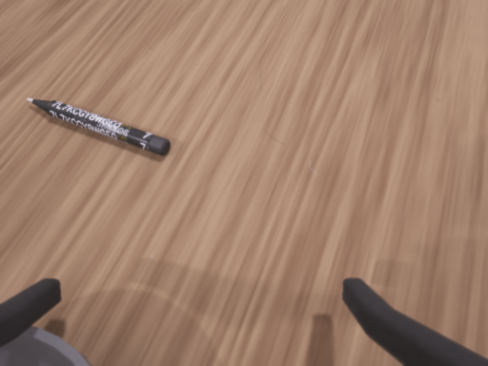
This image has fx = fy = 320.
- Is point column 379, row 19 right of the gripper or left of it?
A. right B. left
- A. right
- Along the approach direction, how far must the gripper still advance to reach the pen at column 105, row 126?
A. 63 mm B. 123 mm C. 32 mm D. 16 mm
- A. 63 mm
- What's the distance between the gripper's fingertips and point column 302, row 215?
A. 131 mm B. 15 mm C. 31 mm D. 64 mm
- D. 64 mm
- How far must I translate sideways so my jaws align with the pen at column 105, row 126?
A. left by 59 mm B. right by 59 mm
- A. left by 59 mm
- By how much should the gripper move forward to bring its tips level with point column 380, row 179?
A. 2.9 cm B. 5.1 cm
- B. 5.1 cm
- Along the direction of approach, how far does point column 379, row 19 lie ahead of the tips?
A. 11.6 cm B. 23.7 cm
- A. 11.6 cm
